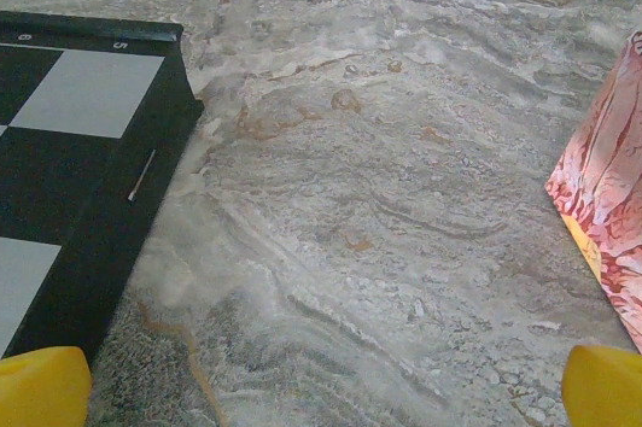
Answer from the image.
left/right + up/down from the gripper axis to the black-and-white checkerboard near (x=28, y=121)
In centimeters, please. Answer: left: 10 centimetres; up: 3 centimetres
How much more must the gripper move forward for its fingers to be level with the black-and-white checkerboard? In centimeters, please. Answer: 8 centimetres
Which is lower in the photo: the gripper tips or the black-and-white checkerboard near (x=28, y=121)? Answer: the gripper tips
